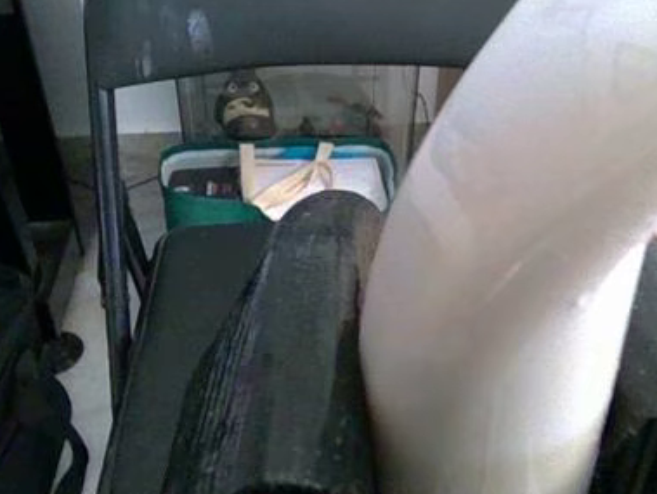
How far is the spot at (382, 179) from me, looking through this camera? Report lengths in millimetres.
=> About 1067 mm
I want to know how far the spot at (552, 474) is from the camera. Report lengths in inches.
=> About 2.4 in
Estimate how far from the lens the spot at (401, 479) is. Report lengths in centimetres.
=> About 6.4 cm
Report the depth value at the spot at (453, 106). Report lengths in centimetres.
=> About 6.2 cm
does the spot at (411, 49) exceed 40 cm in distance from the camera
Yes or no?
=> Yes
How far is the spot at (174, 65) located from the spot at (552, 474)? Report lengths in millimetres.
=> About 560 mm
